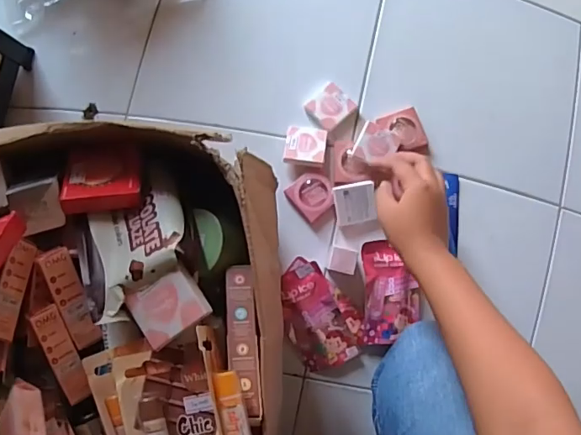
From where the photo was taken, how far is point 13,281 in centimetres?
34.4

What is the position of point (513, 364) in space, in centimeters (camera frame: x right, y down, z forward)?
(17.2, 10.9, 36.2)

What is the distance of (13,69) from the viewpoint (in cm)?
64.7

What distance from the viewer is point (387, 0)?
673mm

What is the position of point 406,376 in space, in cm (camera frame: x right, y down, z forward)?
(12.7, 17.1, 53.4)

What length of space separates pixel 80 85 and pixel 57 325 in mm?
443

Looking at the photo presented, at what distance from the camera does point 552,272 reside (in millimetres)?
649

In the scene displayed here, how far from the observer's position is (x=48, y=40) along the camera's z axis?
26.77 inches

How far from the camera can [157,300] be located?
33.3 cm

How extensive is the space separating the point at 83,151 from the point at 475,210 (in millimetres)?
493

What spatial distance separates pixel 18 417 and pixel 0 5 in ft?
2.22

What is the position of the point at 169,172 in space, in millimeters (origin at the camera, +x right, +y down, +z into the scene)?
(-95, -38, 403)

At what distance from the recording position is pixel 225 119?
66.5cm

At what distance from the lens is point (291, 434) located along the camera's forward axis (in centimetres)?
64.5

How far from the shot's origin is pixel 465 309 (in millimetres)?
430
